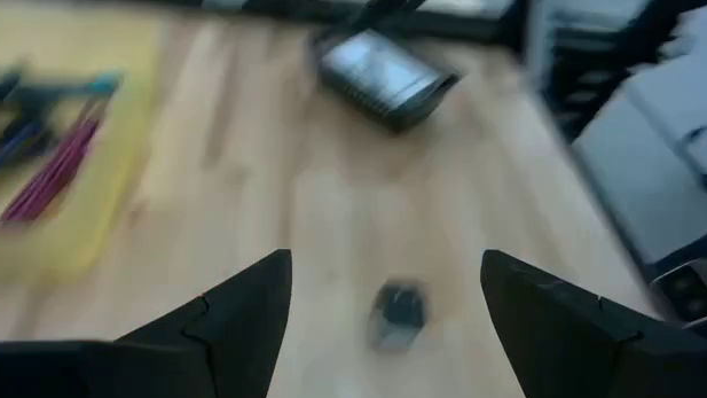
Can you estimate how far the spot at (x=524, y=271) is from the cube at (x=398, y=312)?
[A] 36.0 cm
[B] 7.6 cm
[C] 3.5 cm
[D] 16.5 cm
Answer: [D]
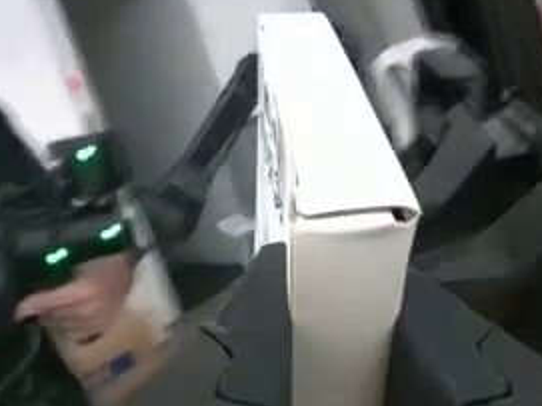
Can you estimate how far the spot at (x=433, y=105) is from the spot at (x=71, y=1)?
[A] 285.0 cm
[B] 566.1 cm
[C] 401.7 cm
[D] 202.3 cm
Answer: [C]
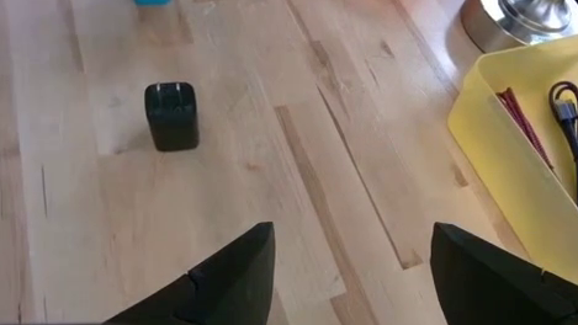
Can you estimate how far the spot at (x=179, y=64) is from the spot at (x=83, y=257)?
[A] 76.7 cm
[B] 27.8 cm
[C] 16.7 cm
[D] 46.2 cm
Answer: [C]
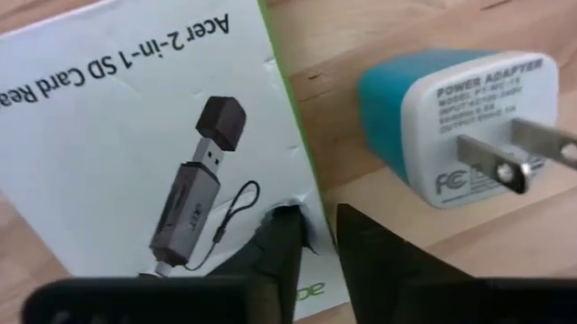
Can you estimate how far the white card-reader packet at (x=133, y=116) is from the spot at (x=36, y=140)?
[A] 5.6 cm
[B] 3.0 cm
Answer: [B]
